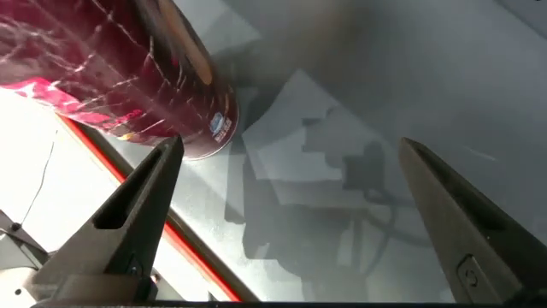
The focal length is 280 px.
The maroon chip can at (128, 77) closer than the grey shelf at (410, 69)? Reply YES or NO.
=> YES
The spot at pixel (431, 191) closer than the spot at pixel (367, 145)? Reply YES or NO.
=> YES
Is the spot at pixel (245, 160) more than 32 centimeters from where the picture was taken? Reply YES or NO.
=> NO
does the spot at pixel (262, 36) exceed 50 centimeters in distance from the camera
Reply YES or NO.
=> NO
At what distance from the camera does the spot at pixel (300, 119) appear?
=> 22.5 centimeters
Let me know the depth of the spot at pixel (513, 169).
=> 22.2 centimeters
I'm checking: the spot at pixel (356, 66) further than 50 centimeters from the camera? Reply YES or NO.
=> NO
